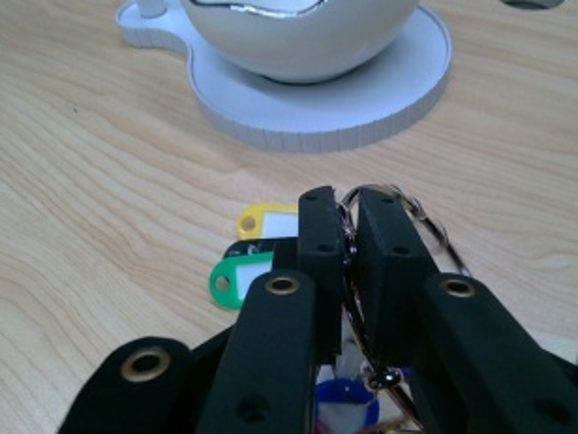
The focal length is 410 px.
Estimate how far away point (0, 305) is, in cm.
18.4
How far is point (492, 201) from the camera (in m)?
0.194
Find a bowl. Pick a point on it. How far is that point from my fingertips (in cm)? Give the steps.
Where the fingertips would meet: pixel (344, 232), depth ≈ 11.2 cm
Bowl: pixel (297, 32), depth ≈ 18.5 cm
Forward = object depth − fingertip depth = 18.5 − 11.2 = 7.3 cm
Right of the fingertips ≈ -1.6 cm
Down from the fingertips ≈ -8.6 cm
Straight-line distance = √(forward² + right² + down²) = √(7.3² + (-1.6)² + (-8.6)²) = 11.4 cm
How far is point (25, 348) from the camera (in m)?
0.170
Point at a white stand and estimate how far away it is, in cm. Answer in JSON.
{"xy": [336, 115], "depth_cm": 22.1}
